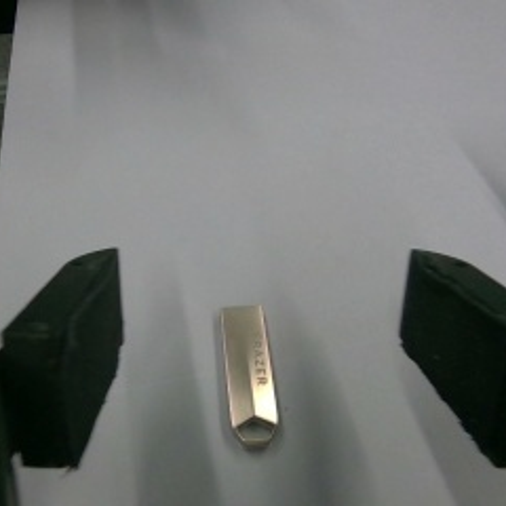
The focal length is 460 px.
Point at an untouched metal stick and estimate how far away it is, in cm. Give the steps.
Pixel: (249, 374)
Endpoints: (240, 307), (258, 449)
Size in pixels = √((258 - 240)² + (449 - 307)²) = 143 px
Real size ≈ 3.9 cm
Depth = focal length × real size / size in pixels = 460 × 3.9 / 143 = 12.5 cm
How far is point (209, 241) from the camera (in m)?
0.15
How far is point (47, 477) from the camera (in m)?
0.11
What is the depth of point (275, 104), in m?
0.20
